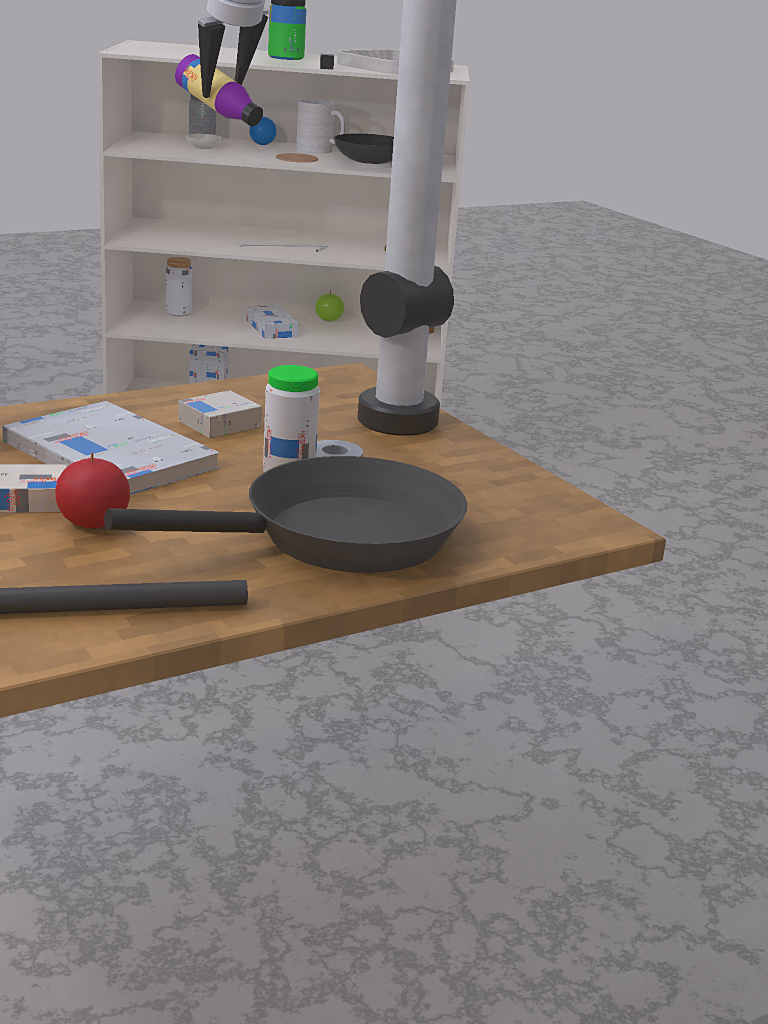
| distance camera to the bottle located at <221, 92> (m) | 1.92 |
| distance camera to the box located at <219, 414> (m) | 1.75 |
| distance camera to the book located at <114, 442> (m) | 1.66 |
